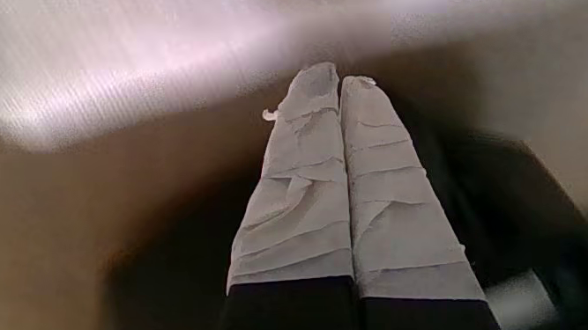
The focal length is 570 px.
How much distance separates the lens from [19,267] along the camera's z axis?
509 mm

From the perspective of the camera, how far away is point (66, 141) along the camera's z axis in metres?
0.39

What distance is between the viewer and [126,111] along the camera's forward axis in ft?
1.28

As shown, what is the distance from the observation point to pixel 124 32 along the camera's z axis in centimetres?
33.1

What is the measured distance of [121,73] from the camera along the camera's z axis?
35.8cm

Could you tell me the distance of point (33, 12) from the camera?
0.965 ft

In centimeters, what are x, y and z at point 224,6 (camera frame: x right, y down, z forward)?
(-4.3, -9.8, 34.7)

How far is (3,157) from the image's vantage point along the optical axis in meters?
0.38

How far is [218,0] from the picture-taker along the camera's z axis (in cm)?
34.1

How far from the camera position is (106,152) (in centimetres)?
42.1
